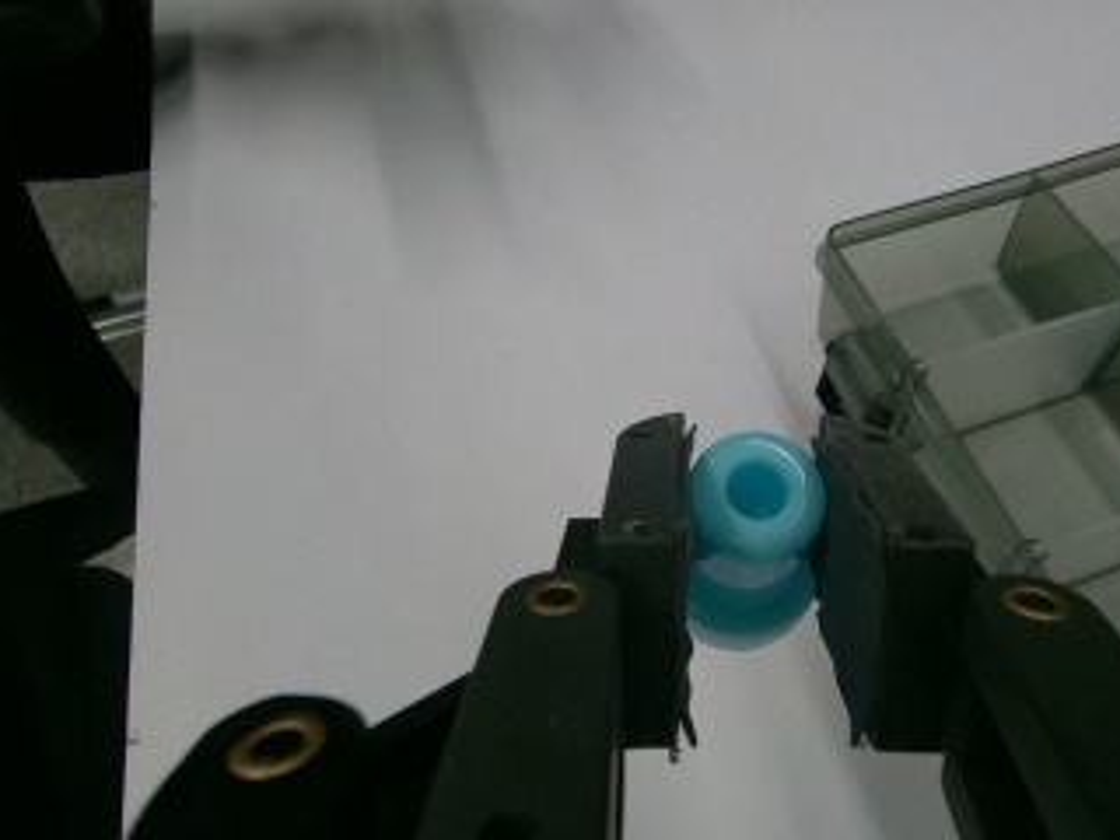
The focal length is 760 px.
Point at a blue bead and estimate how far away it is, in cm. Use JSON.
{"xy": [754, 477], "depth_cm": 8.3}
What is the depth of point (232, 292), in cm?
26.2
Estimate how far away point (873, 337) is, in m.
0.187
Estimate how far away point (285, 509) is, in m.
0.215
